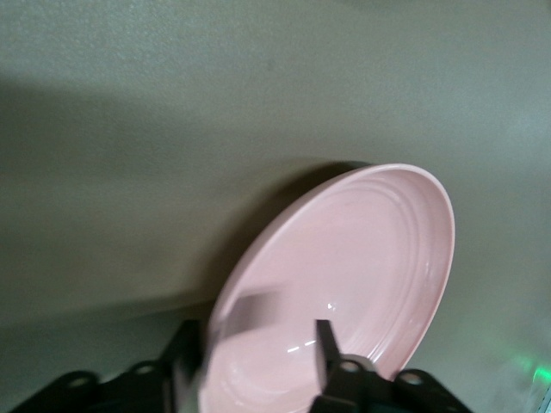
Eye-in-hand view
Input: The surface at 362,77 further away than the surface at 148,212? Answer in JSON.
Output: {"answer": true}
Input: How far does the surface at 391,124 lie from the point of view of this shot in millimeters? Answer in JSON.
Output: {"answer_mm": 197}
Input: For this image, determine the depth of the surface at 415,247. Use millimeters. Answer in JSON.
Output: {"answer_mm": 238}
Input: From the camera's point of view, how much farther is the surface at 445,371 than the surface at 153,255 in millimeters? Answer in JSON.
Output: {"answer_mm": 259}
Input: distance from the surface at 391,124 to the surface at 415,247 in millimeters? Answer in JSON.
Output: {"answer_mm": 93}
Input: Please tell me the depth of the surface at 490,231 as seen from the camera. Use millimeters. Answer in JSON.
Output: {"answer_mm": 334}
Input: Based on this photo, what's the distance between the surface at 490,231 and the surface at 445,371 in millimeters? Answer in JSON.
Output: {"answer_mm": 186}
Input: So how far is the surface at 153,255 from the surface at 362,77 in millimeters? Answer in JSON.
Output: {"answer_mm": 134}
